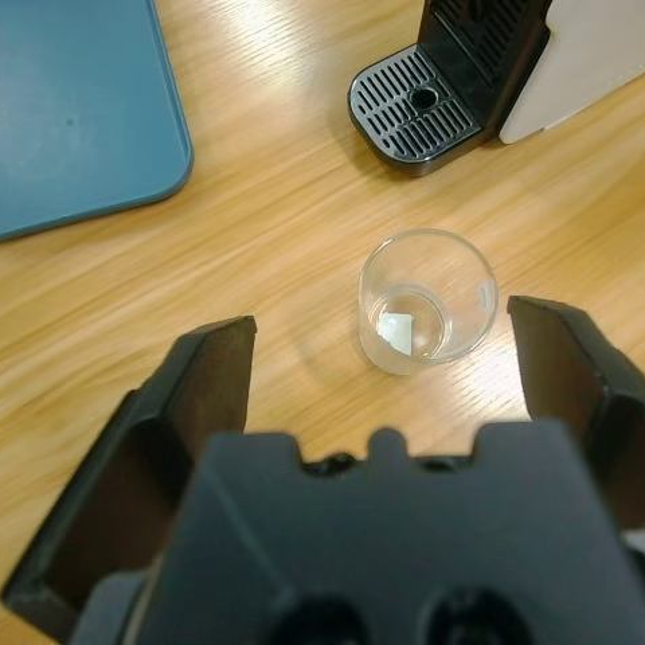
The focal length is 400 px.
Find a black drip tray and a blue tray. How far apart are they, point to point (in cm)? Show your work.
Black drip tray: pixel (407, 110), depth: about 28.4 cm
Blue tray: pixel (63, 128), depth: about 28.0 cm
Offset across the image: about 24.6 cm
Depth offset = 28.4 - 28.0 = 0.4 cm
Total distance = sqrt(offset across the image^2 + depth offset^2) = sqrt(24.6^2 + 0.4^2) = 24.6 cm
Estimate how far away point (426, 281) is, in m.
0.286
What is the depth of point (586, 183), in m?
0.313
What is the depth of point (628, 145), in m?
0.322
